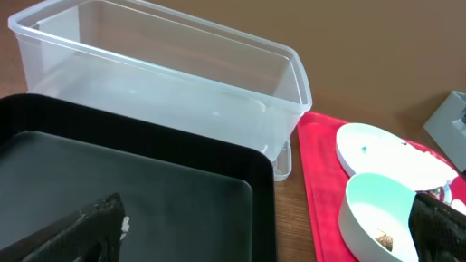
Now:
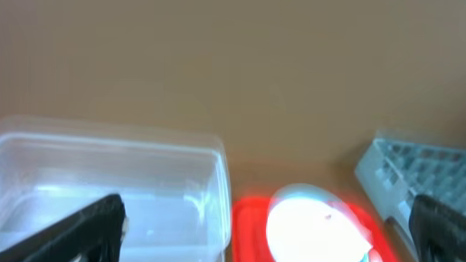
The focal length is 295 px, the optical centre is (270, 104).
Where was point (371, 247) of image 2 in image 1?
[451, 185]
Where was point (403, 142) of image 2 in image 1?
out of view
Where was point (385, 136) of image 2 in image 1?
[463, 92]
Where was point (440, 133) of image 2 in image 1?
out of view
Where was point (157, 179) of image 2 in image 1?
[225, 72]
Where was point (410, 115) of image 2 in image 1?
out of view
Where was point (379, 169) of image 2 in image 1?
[458, 120]
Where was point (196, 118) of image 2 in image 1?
[267, 32]
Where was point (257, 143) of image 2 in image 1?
[324, 74]
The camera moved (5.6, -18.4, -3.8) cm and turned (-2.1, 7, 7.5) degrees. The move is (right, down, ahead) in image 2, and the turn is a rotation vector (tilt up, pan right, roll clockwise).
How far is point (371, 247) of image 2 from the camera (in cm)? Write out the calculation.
Same point in image 1: (451, 185)
Lens distortion: small
With the camera's turn undone = (451, 185) rotated by (2.1, -7, -7.5) degrees = (411, 148)
Disparity in y = 148 − 247 = -99 px
Pixels from centre = 148 − 104 = 44 px
Depth = (focal length × move down − pixels from centre × move ahead) ÷ disparity = (295 × (-18.4) − 44 × (-3.8)) ÷ (-99) = (-5428 − (-167.2)) ÷ (-99) = -5260.8 ÷ (-99) = 53.1 cm
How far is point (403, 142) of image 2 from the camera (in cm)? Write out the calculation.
Same point in image 1: out of view, so can't triangulate
Estimated depth ≈ 73.6 cm
